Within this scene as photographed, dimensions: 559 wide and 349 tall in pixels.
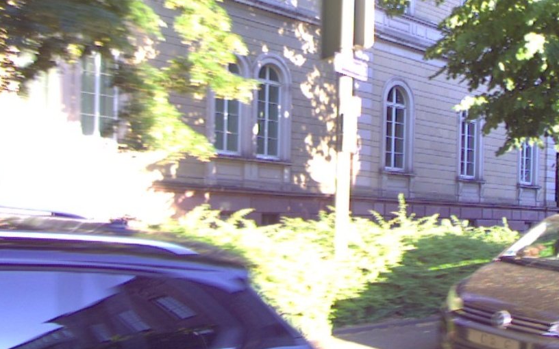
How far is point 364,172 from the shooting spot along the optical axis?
2588 cm

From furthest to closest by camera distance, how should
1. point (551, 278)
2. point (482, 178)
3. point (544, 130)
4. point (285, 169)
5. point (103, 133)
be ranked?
point (482, 178) > point (285, 169) > point (544, 130) > point (103, 133) > point (551, 278)

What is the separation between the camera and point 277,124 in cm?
2446

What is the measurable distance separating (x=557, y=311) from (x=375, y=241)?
2.95 metres

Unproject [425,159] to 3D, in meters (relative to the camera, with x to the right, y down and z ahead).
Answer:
(6.14, -0.61, 28.43)

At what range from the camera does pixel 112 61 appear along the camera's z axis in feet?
25.0

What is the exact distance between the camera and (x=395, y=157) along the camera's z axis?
2857cm

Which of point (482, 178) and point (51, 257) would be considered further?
point (482, 178)

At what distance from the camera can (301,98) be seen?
976 inches

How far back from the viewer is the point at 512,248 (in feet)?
22.5

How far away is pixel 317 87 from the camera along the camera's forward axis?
25.3m

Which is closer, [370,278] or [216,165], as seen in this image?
[370,278]

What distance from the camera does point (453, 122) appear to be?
29797 mm

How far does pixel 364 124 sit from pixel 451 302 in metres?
20.0

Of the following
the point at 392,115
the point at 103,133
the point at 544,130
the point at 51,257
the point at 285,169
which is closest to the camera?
the point at 51,257

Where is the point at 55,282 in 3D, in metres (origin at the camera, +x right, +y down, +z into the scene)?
(-0.78, 0.37, 2.40)

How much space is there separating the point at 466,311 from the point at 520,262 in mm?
800

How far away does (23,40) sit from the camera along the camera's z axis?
5010mm

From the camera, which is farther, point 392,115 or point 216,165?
point 392,115

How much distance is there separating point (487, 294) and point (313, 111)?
767 inches

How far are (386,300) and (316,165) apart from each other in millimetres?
17130

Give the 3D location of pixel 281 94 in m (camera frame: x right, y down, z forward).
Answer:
(0.10, -2.70, 24.37)

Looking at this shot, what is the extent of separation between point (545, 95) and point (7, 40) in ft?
33.2
